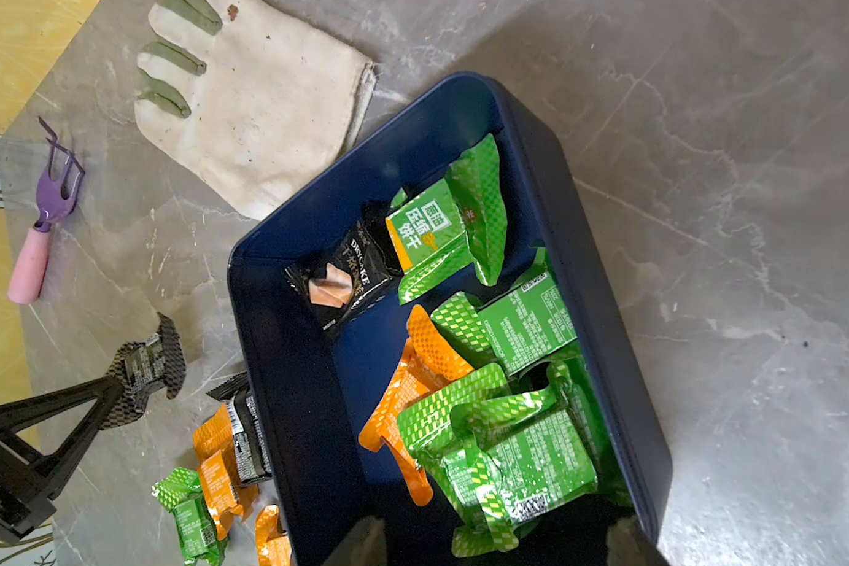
**Question:** Facing the lens head-on, would the white glove be off to your right or left?
**Answer:** right

**Question:** If the white glove were moved across to the opposite side of the gripper, which way would it go in the image, right or left?
**Answer:** right

**Question:** Would the horizontal pixel coordinate of the centre be larger than that of the green packet at pixel (180, 491)?
**Answer:** yes

